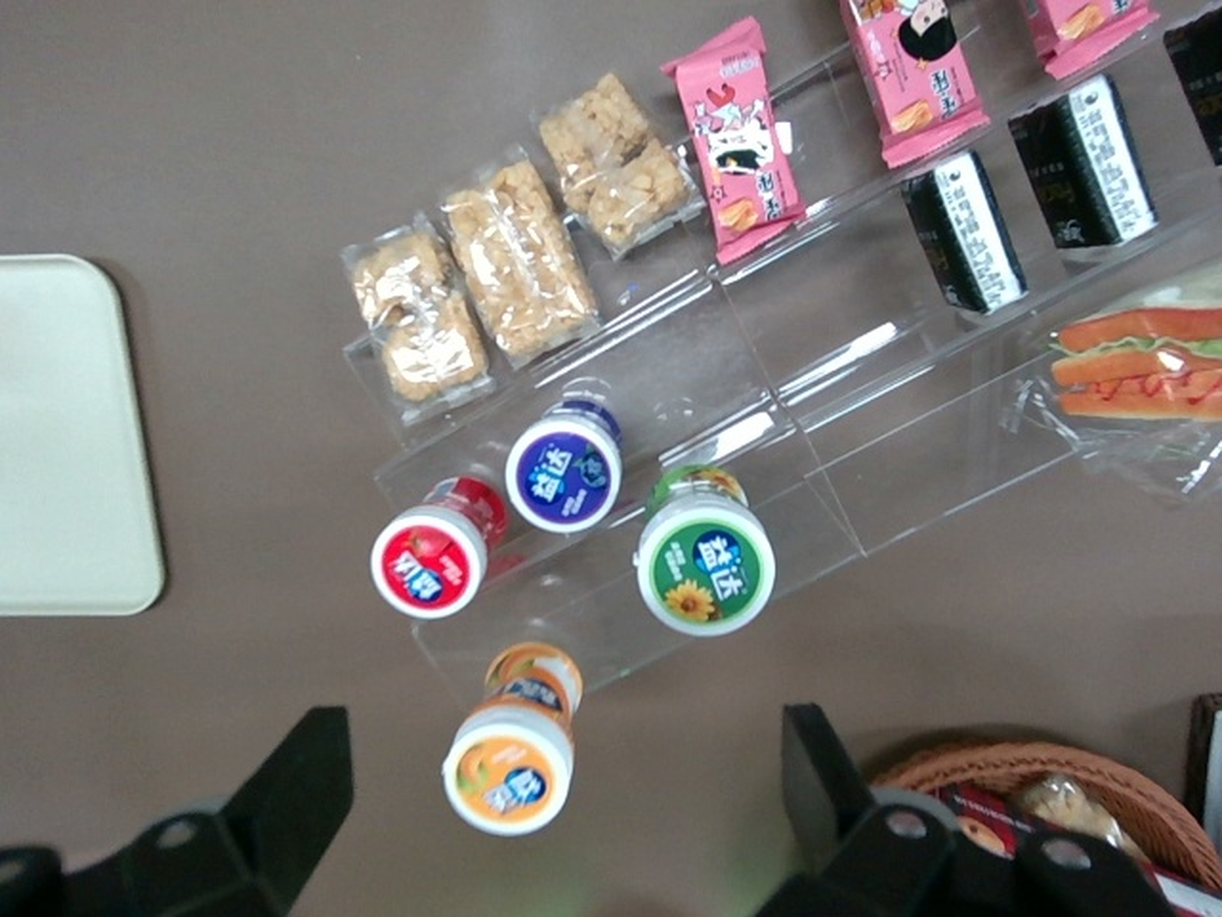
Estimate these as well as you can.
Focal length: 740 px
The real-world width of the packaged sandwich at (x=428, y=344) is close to 60 mm.
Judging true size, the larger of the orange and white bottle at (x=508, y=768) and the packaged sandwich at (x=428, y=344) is the packaged sandwich.
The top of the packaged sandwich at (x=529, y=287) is 55 mm above the tabletop.
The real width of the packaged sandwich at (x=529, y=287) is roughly 71 mm.
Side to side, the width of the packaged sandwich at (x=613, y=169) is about 65 mm.
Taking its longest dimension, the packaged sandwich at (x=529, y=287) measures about 114 mm.
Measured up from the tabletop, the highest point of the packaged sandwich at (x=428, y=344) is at 59 mm.
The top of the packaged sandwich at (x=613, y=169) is 60 mm above the tabletop.
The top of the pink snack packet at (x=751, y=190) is 67 mm above the tabletop.
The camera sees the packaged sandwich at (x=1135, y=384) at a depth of 313 mm.
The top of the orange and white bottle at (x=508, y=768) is 234 mm above the tabletop.
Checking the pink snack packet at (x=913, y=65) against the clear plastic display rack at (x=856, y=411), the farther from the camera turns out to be the clear plastic display rack.
